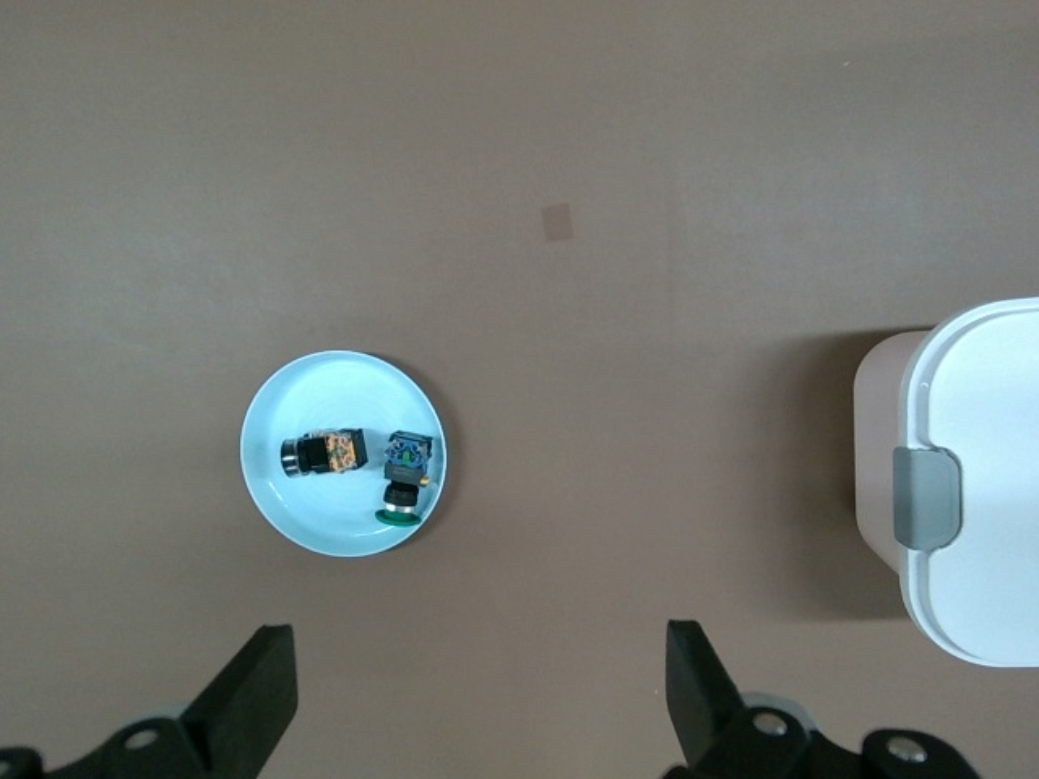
- object width the plate at (294, 507) (cm): 18.8
- the switch at (322, 453) depth estimate (cm): 54.7
